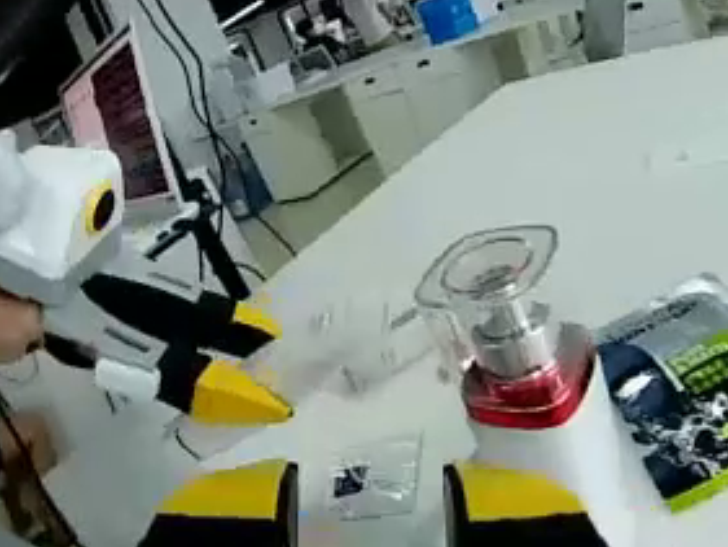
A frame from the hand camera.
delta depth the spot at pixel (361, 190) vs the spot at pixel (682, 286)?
Roughly 3.14 m

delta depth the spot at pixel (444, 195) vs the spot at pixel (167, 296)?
Roughly 0.41 m

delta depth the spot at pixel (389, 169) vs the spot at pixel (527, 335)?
Roughly 3.09 m

